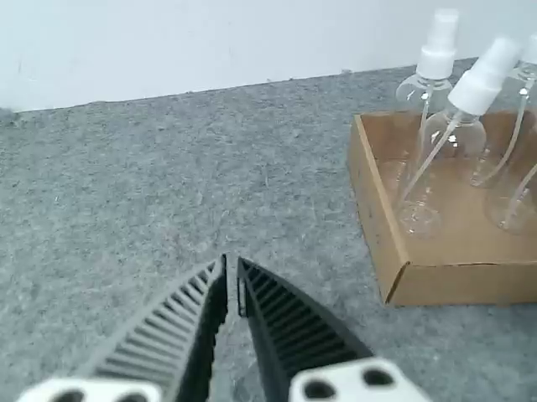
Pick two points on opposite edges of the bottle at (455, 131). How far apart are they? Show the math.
True size ≈ 16.1 cm
Edges: (406, 231), (503, 38)
Size in the image = √((503 - 406)² + (231 - 38)²) = 216 px
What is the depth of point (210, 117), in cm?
45.5
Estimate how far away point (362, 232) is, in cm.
32.5
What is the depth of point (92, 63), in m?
0.45
